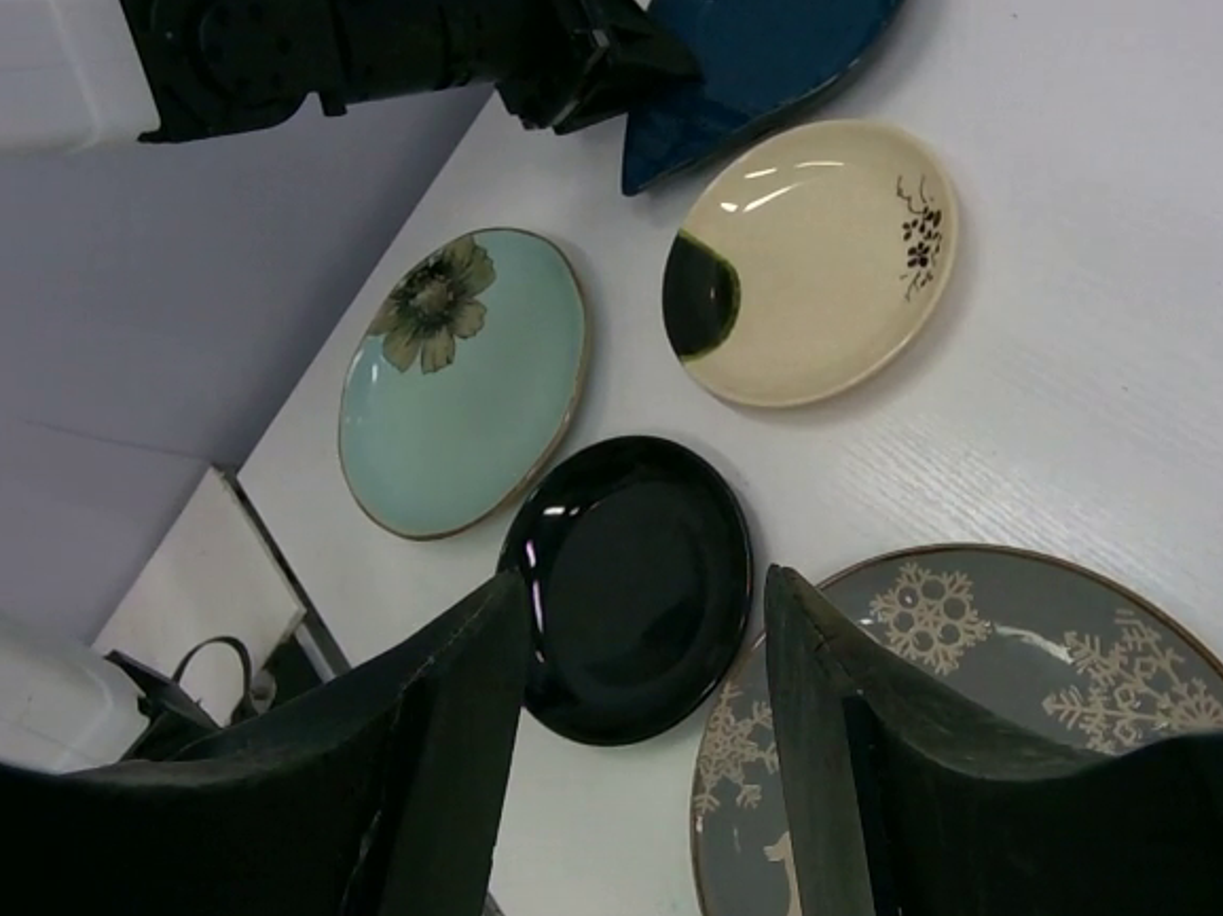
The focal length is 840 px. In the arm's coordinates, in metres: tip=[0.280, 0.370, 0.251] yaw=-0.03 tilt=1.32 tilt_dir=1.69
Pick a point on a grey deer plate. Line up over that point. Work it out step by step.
Grey deer plate: pixel (1031, 633)
Spot straight below the gripper: (952, 720)
Offset right in the picture: about 0.035 m
Offset up in the picture: about 0.027 m
Picture right, in the arm's axes = (cos(yaw), sin(yaw)) = (cos(-0.03), sin(-0.03)) = (1.000, -0.030)
Picture up, in the arm's axes = (-sin(yaw), cos(yaw)) = (0.030, 1.000)
Move = offset right * picture right + offset up * picture up = 0.035 * (1.000, -0.030) + 0.027 * (0.030, 1.000) = (0.036, 0.026) m
Target = tip + move = (0.280, 0.370) + (0.036, 0.026) = (0.316, 0.396) m
Length of the move = sqrt(0.036^2 + 0.026^2) = 0.044 m
Lined up before moving (within 0.02 m)? 0.044 >= 0.02, so no
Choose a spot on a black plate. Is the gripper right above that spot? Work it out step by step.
Black plate: pixel (631, 542)
Spot straight below the gripper: (952, 720)
Offset right in the picture: about -0.141 m
Offset up in the picture: about 0.096 m
Picture right, in the arm's axes = (cos(yaw), sin(yaw)) = (cos(-0.03), sin(-0.03)) = (1.000, -0.030)
Picture up, in the arm's axes = (-sin(yaw), cos(yaw)) = (0.030, 1.000)
Move = offset right * picture right + offset up * picture up = -0.141 * (1.000, -0.030) + 0.096 * (0.030, 1.000) = (-0.138, 0.100) m
Target = tip + move = (0.280, 0.370) + (-0.138, 0.100) = (0.142, 0.470) m
Length of the move = sqrt((-0.138)^2 + 0.100^2) = 0.170 m
Lined up (within 0.02 m)? 0.170 >= 0.02, so no
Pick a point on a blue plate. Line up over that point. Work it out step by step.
Blue plate: pixel (771, 34)
Spot straight below the gripper: (952, 720)
Offset right in the picture: about -0.037 m
Offset up in the picture: about 0.360 m
Picture right, in the arm's axes = (cos(yaw), sin(yaw)) = (cos(-0.03), sin(-0.03)) = (1.000, -0.030)
Picture up, in the arm's axes = (-sin(yaw), cos(yaw)) = (0.030, 1.000)
Move = offset right * picture right + offset up * picture up = -0.037 * (1.000, -0.030) + 0.360 * (0.030, 1.000) = (-0.026, 0.361) m
Target = tip + move = (0.280, 0.370) + (-0.026, 0.361) = (0.254, 0.731) m
Length of the move = sqrt((-0.026)^2 + 0.361^2) = 0.362 m
Lined up before moving (within 0.02 m)? 0.362 >= 0.02, so no
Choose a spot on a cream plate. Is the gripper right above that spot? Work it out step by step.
Cream plate: pixel (809, 263)
Spot straight below the gripper: (952, 720)
Offset right in the picture: about -0.036 m
Offset up in the picture: about 0.220 m
Picture right, in the arm's axes = (cos(yaw), sin(yaw)) = (cos(-0.03), sin(-0.03)) = (1.000, -0.030)
Picture up, in the arm's axes = (-sin(yaw), cos(yaw)) = (0.030, 1.000)
Move = offset right * picture right + offset up * picture up = -0.036 * (1.000, -0.030) + 0.220 * (0.030, 1.000) = (-0.029, 0.221) m
Target = tip + move = (0.280, 0.370) + (-0.029, 0.221) = (0.251, 0.591) m
Length of the move = sqrt((-0.029)^2 + 0.221^2) = 0.223 m
Lined up (within 0.02 m)? 0.223 >= 0.02, so no
